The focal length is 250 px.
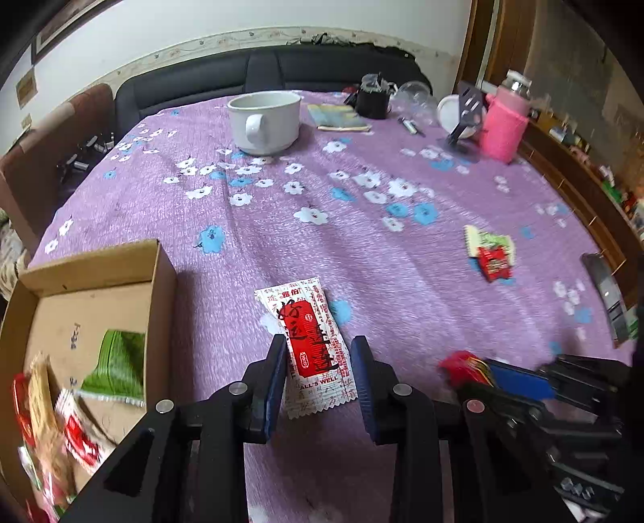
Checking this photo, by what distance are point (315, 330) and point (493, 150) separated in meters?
0.461

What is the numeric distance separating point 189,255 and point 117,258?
58mm

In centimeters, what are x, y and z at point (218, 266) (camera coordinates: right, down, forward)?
(-7.1, -0.8, 16.7)

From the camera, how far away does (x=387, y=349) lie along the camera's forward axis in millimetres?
142

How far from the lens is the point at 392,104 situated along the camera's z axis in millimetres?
411

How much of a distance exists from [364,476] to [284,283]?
0.128 meters

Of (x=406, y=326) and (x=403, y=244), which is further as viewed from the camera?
(x=403, y=244)

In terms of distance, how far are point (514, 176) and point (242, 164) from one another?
438mm

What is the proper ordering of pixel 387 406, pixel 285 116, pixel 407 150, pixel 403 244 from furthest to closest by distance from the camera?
pixel 407 150 > pixel 285 116 > pixel 403 244 > pixel 387 406

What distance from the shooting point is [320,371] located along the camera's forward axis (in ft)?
0.411

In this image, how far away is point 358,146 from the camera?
28.5 cm

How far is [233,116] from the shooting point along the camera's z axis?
21.8 cm

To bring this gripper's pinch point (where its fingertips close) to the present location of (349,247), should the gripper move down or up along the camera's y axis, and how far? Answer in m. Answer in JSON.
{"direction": "up", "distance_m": 0.057}

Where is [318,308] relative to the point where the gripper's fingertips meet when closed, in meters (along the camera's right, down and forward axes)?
(0.000, -0.017, 0.013)

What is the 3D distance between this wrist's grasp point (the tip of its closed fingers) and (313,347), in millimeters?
4

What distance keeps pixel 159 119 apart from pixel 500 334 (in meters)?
0.635

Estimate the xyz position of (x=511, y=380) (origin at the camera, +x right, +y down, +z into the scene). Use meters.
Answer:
(0.115, 0.062, 0.104)

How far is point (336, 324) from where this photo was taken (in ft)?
0.462

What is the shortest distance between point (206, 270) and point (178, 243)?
0.136 ft

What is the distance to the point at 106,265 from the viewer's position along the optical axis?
0.429ft

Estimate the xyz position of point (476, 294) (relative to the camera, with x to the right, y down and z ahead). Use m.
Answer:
(0.127, 0.014, 0.168)

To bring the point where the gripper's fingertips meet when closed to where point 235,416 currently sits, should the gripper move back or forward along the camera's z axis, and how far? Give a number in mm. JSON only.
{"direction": "back", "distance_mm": 64}

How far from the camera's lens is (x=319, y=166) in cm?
24.2

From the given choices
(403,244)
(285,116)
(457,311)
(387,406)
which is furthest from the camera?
(285,116)

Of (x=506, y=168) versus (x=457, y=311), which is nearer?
(x=457, y=311)

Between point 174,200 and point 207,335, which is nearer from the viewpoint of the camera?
point 207,335

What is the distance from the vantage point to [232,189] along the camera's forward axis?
0.701 ft
